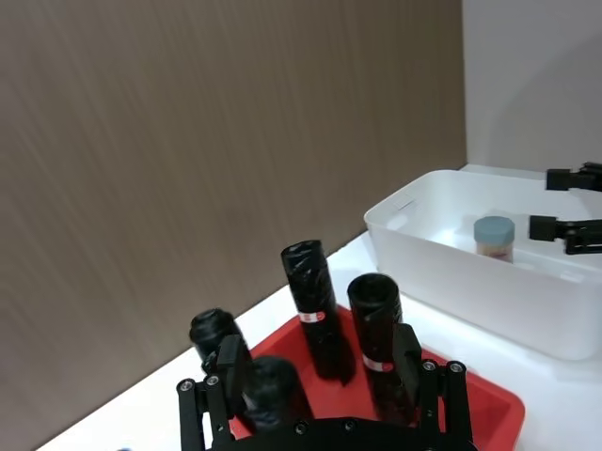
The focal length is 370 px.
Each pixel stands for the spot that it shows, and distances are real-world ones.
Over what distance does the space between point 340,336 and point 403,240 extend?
14.9 centimetres

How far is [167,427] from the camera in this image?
1.435 feet

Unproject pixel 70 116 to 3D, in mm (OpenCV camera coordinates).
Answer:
(-251, -112, 395)

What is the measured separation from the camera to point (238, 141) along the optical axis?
51.9cm

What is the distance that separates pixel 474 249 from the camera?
0.59 metres

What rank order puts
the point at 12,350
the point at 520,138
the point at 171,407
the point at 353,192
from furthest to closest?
the point at 520,138 > the point at 353,192 > the point at 171,407 > the point at 12,350

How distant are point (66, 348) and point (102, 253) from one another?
0.12 metres

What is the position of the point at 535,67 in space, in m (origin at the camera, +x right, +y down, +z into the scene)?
(0.448, -0.294, 0.705)

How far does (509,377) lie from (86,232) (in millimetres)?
498

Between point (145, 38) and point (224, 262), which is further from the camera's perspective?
point (224, 262)

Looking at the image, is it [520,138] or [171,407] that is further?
[520,138]

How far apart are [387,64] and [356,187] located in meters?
0.23

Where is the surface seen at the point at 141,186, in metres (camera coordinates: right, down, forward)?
(-0.199, -0.041, 0.456)

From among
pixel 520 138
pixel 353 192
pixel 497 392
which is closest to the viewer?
pixel 497 392

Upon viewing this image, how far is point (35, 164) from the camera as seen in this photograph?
38.6 centimetres

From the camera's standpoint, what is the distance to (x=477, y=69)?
0.79 meters

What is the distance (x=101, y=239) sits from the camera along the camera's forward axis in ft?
1.45

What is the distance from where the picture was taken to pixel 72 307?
438 mm

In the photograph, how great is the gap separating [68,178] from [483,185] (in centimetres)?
56.0

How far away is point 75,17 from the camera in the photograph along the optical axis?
0.38m

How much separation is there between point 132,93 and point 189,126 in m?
0.08

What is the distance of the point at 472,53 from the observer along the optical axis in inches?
30.75

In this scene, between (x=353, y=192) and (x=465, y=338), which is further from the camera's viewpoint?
(x=353, y=192)
